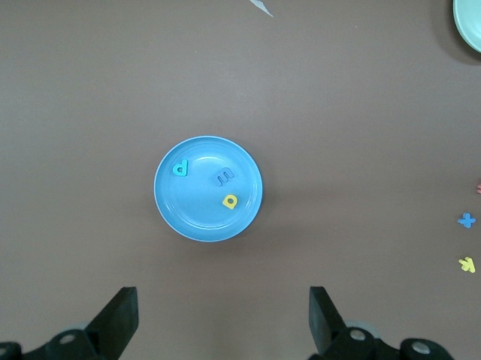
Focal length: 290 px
Can you confirm the round mid-blue glossy plate at pixel (207,181) lies to the right of the end effector?
Answer: No.
how far in front of the tool tip is the round mid-blue glossy plate at pixel (207,181), along the approach
Reply in plain English.
Answer: The approach depth from the fingertips to the round mid-blue glossy plate at pixel (207,181) is about 38.9 cm.
Give the vertical distance between the gripper's pointing direction and the round mid-blue glossy plate at pixel (207,181) in the hand-mounted camera view. Reply in plain English.
Answer: Viewed through the wrist-mounted camera, the round mid-blue glossy plate at pixel (207,181) is displaced vertically from the gripper's boresight by 3.1 cm up.
